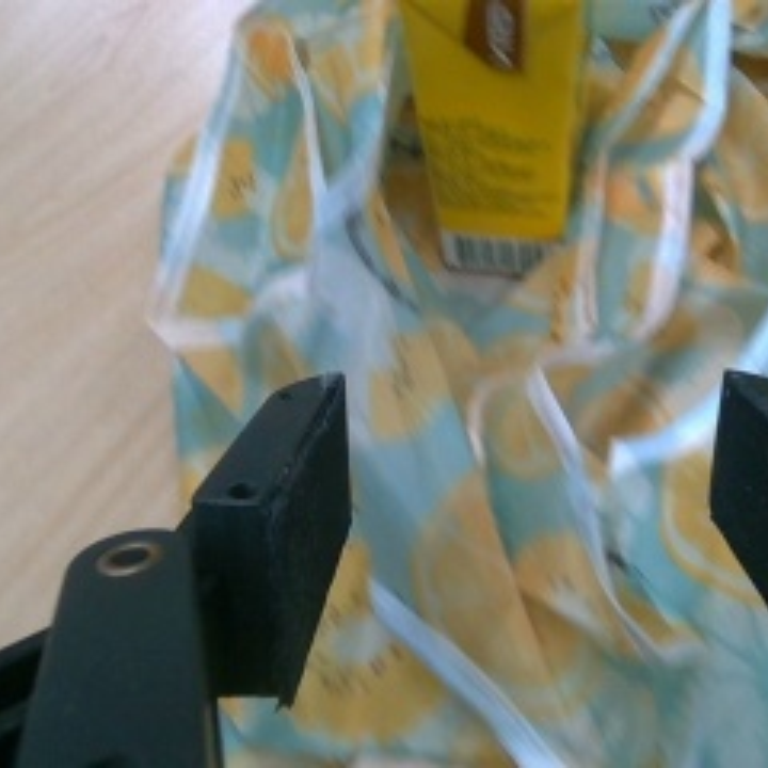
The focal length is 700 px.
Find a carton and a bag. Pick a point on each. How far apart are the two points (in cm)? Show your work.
Carton: at (497, 129), depth ≈ 17.8 cm
Bag: at (676, 529), depth ≈ 17.9 cm
Difference in the image plane ≈ 11.3 cm
Depth difference = 17.9 − 17.8 = 0.1 cm
Distance = √(difference in the image plane² + depth difference²) = √(11.3² + 0.1²) = 11.3 cm
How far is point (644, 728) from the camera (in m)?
0.171
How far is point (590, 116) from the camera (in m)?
0.223
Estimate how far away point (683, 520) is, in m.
0.180
